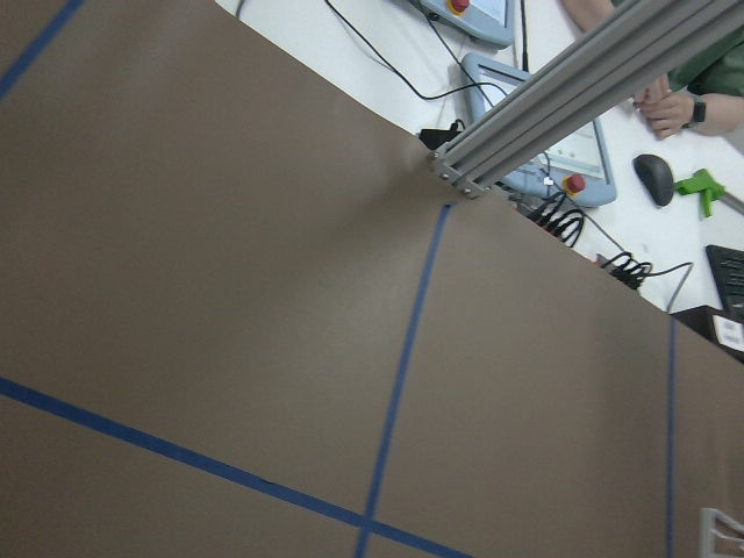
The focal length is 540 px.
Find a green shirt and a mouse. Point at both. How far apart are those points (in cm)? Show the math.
Green shirt: pixel (727, 74), depth ≈ 113.1 cm
Mouse: pixel (652, 169), depth ≈ 92.9 cm
Difference in the image plane ≈ 35.8 cm
Depth difference = 113.1 − 92.9 = 20.2 cm
Total distance = √(difference in the image plane² + depth difference²) = √(35.8² + 20.2²) = 41.1 cm
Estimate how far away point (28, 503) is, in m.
0.356
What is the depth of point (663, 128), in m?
1.030
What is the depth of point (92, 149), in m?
0.448
